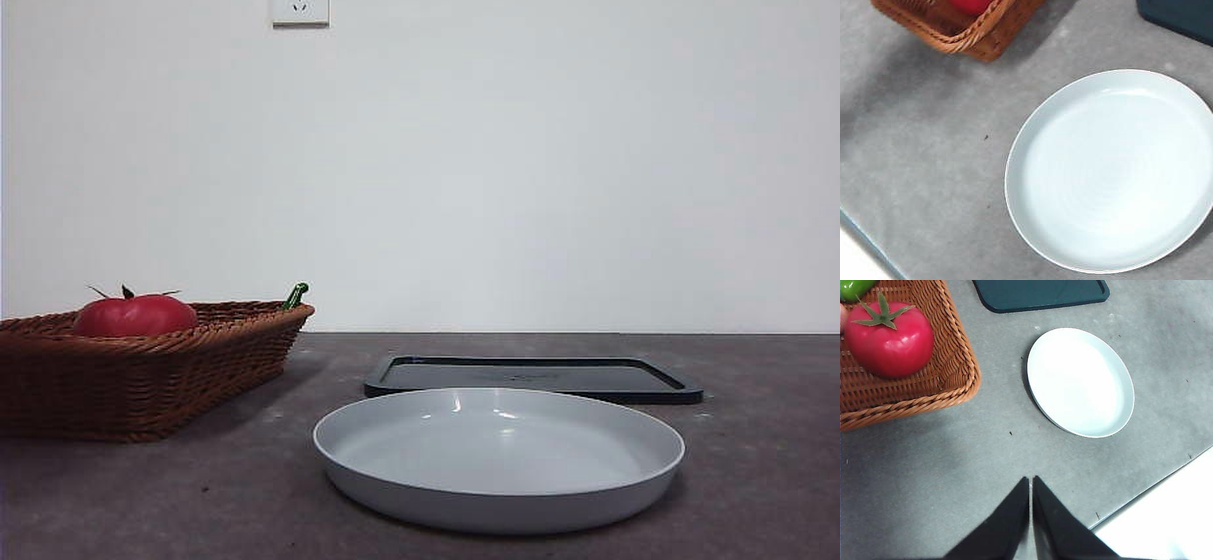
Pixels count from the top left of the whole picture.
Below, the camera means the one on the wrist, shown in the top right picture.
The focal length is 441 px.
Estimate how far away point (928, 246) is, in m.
0.420
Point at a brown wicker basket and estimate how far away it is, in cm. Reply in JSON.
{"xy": [986, 29], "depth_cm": 42.0}
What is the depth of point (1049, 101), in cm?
41.2
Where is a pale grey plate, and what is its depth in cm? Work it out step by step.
Pixel: (1115, 168)
Edge pixels: (1036, 250), (1194, 92)
Apparent size = sqrt((1194 - 1036)**2 + (250 - 92)**2) = 223 px
Physical size ~ 18.4 cm
Depth = focal length * physical size / apparent size = 441 * 18.4 / 223 = 36.4 cm
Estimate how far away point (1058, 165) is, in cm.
40.0
